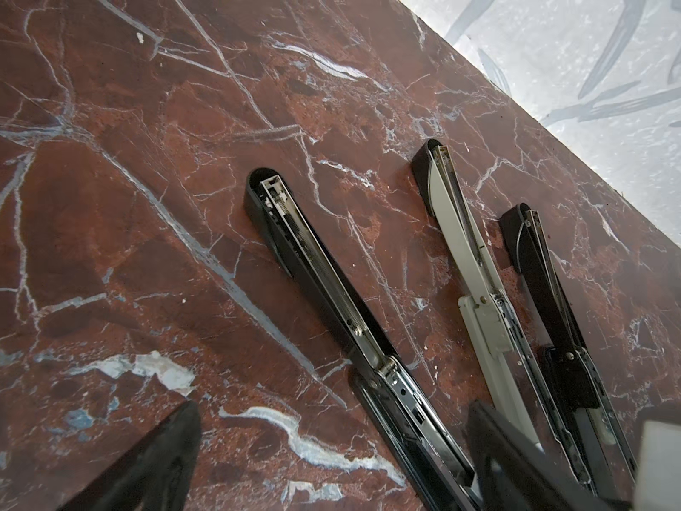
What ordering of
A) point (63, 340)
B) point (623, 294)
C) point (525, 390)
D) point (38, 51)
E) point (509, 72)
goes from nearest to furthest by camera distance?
1. point (63, 340)
2. point (38, 51)
3. point (525, 390)
4. point (623, 294)
5. point (509, 72)

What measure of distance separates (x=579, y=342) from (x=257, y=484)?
289 mm

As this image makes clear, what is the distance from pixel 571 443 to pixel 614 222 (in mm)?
389

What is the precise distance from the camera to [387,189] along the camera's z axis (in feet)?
0.867

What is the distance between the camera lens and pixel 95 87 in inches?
6.99

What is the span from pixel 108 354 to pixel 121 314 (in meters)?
0.019

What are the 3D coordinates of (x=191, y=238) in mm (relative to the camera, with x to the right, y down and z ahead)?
(-93, -10, 176)

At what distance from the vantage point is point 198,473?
0.144m

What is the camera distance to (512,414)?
23.5 centimetres

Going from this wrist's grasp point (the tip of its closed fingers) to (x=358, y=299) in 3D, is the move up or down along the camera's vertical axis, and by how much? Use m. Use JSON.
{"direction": "up", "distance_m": 0.024}

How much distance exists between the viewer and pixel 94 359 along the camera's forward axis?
0.456 feet

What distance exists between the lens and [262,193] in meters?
0.182

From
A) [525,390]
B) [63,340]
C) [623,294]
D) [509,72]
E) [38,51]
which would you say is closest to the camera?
[63,340]

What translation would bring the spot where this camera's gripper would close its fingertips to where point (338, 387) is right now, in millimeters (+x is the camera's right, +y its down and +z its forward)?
(2, 31, 96)

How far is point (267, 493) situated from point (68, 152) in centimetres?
21.1

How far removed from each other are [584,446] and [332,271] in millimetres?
282

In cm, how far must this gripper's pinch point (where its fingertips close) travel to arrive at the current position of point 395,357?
9.8

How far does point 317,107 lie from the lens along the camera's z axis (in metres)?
0.256

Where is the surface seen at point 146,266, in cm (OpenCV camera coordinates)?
(-11.1, 0.6, 16.1)

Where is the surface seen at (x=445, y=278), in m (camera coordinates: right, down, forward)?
(0.095, 0.019, 0.262)

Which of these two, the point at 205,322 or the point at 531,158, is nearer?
the point at 205,322

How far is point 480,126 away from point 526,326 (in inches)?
9.22

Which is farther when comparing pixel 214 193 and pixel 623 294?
pixel 623 294

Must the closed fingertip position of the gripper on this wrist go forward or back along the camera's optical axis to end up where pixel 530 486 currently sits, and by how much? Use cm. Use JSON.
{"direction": "back", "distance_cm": 2.8}

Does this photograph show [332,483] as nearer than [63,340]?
No

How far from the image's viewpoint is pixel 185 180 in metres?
0.185

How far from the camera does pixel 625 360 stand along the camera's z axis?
35.1cm
